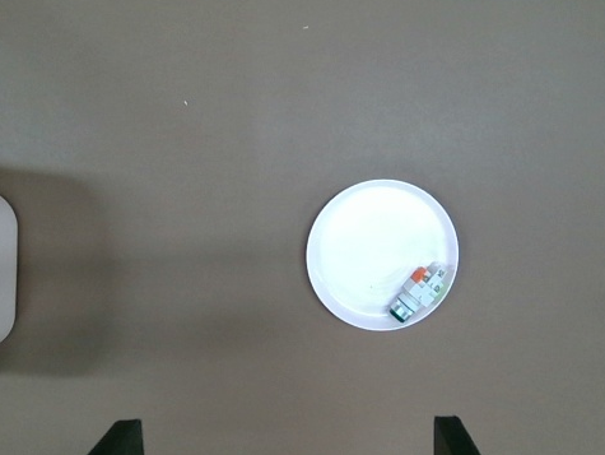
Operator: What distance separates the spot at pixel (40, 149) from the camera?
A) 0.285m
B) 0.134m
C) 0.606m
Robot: C) 0.606m
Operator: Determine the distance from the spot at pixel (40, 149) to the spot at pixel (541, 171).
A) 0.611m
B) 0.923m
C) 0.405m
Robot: A) 0.611m
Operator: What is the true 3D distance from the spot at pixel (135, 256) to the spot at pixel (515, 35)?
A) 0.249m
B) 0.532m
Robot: B) 0.532m
